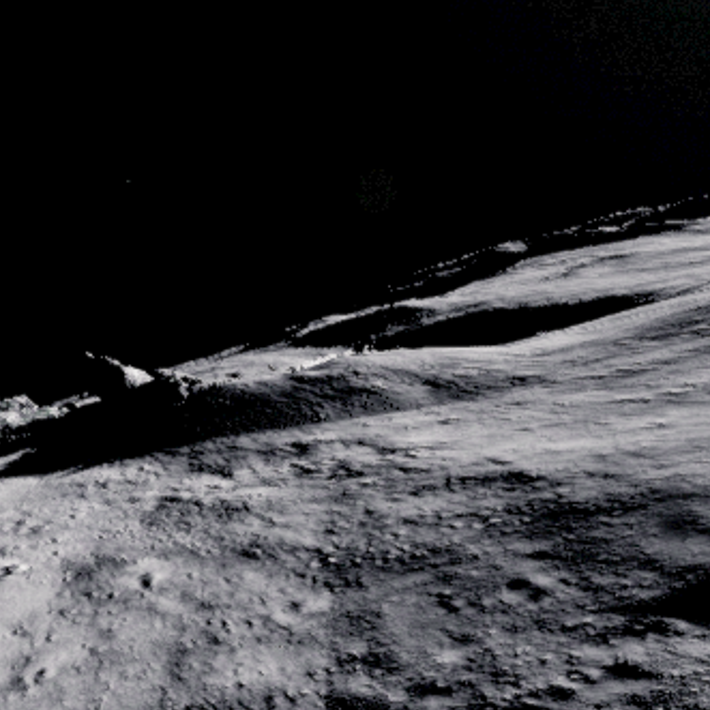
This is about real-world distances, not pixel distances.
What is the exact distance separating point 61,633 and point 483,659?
846cm

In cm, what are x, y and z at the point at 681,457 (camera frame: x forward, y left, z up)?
(1606, -680, -219)

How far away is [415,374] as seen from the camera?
3519cm

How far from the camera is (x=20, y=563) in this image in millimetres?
17618

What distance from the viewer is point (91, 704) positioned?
10.6m

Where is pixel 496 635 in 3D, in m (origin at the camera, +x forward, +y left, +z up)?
(10.53, -1.95, -4.06)

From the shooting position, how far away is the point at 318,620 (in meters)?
12.5

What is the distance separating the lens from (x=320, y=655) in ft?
37.1

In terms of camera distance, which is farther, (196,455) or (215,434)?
(215,434)

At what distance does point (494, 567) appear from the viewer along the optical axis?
41.9 ft

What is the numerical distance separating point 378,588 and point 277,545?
4.07m

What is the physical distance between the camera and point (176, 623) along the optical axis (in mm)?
13099

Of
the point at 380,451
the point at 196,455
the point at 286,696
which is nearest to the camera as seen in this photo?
the point at 286,696

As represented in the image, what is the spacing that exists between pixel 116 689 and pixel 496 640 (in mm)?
6077

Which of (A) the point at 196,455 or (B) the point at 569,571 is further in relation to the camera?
(A) the point at 196,455

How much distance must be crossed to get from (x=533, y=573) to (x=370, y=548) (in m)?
4.14

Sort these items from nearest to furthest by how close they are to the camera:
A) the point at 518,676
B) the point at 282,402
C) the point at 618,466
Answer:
1. the point at 518,676
2. the point at 618,466
3. the point at 282,402

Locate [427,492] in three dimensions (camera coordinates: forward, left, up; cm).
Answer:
(1854, -176, -358)

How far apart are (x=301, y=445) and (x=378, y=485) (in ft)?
24.8

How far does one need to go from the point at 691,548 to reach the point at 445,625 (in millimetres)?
3825

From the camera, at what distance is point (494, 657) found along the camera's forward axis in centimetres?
991

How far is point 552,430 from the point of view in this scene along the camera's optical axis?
21736 millimetres

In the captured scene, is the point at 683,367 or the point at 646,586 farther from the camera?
the point at 683,367
